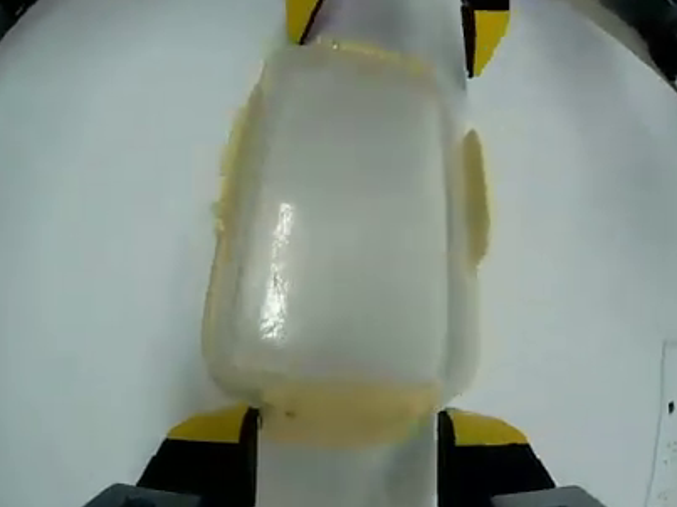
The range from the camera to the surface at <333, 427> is 12 centimeters.
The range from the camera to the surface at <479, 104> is 20 centimeters.
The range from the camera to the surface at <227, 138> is 16 centimeters.
